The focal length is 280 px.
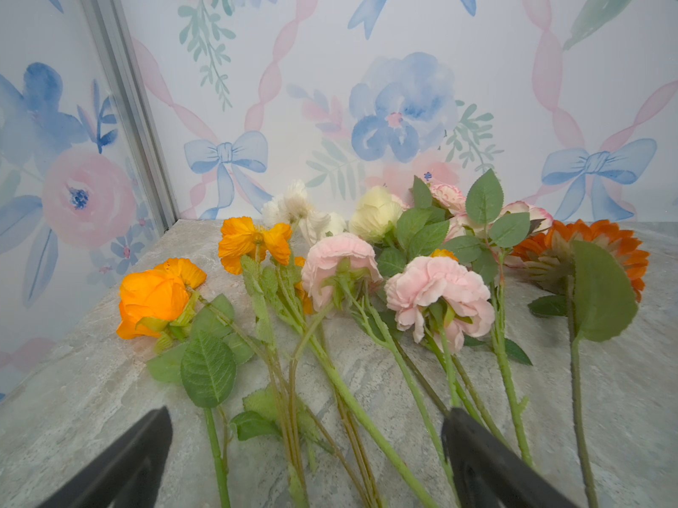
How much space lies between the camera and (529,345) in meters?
0.28

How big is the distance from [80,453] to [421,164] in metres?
0.50

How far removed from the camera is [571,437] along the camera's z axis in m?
0.21

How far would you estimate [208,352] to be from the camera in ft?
0.73

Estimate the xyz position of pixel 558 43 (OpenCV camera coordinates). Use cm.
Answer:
(27.6, -25.0, 40.6)

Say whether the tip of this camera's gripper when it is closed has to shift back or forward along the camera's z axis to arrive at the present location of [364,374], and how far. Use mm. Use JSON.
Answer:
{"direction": "forward", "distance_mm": 150}

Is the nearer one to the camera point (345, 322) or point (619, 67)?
point (345, 322)

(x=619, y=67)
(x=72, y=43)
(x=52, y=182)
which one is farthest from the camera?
(x=619, y=67)

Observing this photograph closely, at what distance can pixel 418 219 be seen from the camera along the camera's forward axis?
12.87 inches

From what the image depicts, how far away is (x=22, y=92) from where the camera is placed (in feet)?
0.86

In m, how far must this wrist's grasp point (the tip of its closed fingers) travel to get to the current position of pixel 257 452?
0.13

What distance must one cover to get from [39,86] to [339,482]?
18.13 inches

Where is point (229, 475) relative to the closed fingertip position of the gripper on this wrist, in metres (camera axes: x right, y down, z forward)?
(-0.060, 0.082, 0.082)

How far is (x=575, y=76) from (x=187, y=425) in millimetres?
588

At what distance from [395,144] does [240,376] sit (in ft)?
1.25

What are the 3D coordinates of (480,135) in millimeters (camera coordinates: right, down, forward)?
(206, -164, 455)

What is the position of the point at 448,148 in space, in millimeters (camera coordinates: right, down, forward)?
(165, -150, 463)

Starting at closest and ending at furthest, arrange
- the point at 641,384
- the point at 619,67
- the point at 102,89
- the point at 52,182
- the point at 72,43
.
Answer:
the point at 641,384 → the point at 52,182 → the point at 72,43 → the point at 102,89 → the point at 619,67

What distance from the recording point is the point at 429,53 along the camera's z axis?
0.40 metres

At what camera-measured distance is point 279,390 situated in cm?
22.4

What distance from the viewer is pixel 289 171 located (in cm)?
47.2

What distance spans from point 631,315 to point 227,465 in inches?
11.27

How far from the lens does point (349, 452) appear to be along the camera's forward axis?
191mm

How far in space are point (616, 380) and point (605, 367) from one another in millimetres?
12

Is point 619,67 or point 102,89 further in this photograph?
point 619,67

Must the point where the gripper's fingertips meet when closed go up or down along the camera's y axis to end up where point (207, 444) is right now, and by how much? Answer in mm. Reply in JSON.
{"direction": "down", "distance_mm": 73}
